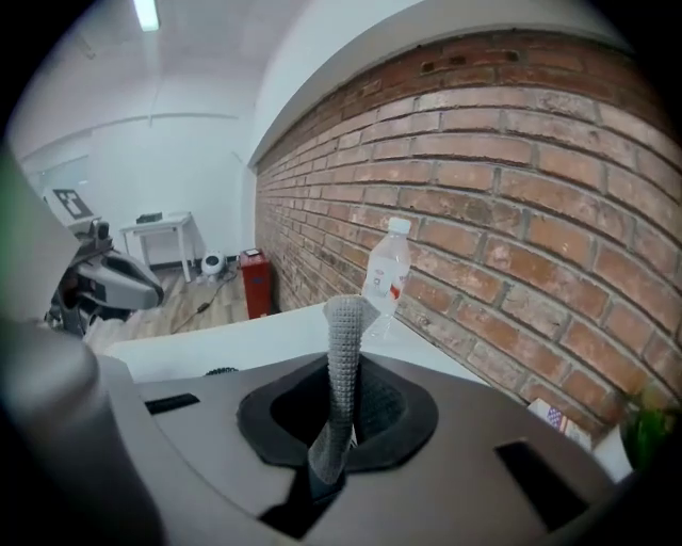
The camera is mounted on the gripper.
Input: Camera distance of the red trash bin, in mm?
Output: 1104 millimetres
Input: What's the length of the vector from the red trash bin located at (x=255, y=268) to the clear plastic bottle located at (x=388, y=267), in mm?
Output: 1129 millimetres
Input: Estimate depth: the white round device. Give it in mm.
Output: 1818 millimetres
